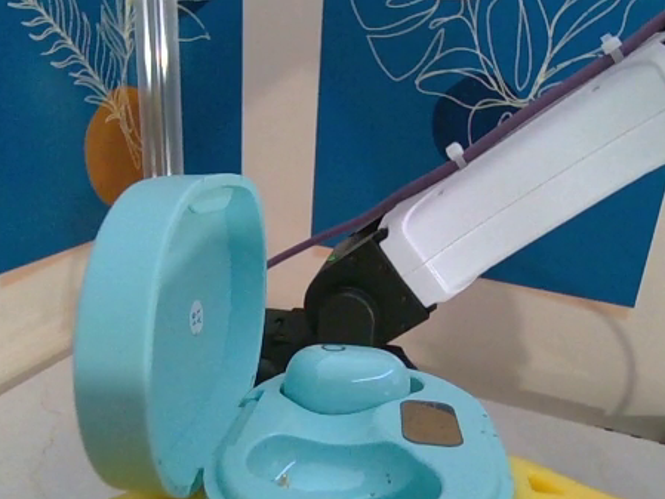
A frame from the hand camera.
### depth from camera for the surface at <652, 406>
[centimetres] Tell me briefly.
68.6cm.

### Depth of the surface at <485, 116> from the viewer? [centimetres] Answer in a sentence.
Its depth is about 67.8cm.

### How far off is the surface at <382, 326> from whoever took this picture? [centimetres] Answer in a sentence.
That's 33.2cm.

